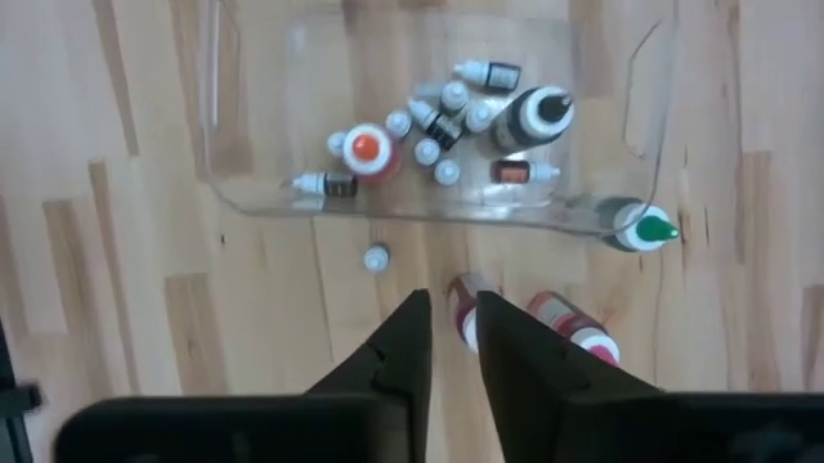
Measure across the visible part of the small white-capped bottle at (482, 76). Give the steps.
Actual size ~ 4.7 cm
Edges: (458, 75), (519, 79)
Size in the image = sqrt((519 - 458)**2 + (79 - 75)**2) = 61 px
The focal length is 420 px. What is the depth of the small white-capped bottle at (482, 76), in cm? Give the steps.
Distance from the camera = focal length * actual size / size in the image = 420 * 4.7 / 61 = 32.4 cm
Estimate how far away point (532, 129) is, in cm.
23.9
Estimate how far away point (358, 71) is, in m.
0.327
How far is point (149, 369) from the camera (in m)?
0.356
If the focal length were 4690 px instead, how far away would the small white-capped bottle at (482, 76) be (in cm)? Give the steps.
Distance from the camera = focal length * actual size / size in the image = 4690 * 4.7 / 61 = 361.4 cm
